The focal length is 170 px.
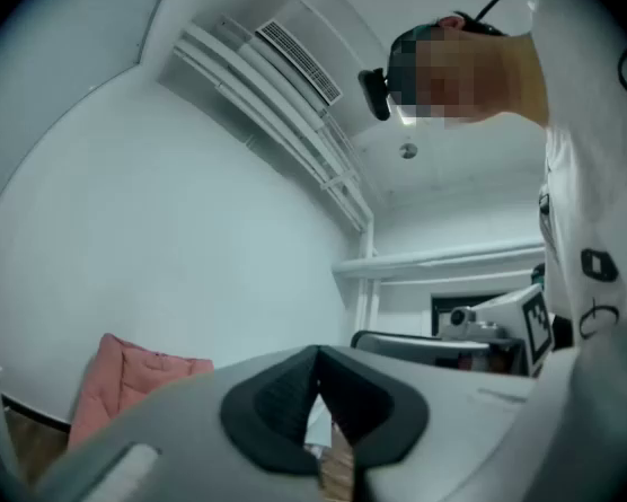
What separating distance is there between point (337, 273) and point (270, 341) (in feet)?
4.356

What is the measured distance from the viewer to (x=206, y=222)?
1196 mm

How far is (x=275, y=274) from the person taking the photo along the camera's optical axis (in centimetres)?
163.4

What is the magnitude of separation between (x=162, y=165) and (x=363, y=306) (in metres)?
2.583

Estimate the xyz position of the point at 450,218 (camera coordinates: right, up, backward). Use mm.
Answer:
(1860, 469, -1948)

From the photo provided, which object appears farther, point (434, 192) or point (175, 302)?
point (434, 192)

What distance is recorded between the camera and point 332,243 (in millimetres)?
2454

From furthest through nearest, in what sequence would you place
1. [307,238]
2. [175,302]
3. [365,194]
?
1. [365,194]
2. [307,238]
3. [175,302]

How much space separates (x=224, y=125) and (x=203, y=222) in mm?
1050

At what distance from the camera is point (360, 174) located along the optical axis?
2172mm

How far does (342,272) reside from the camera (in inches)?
91.84

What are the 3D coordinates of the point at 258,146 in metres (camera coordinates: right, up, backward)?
(-0.593, 1.162, -1.671)

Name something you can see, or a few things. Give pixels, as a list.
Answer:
- pink seat (130, 378)

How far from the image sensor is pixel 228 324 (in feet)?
3.921

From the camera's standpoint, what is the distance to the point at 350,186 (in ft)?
6.501

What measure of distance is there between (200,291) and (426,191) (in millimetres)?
3117

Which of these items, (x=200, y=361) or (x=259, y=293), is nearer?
(x=200, y=361)

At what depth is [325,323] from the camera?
82.67 inches
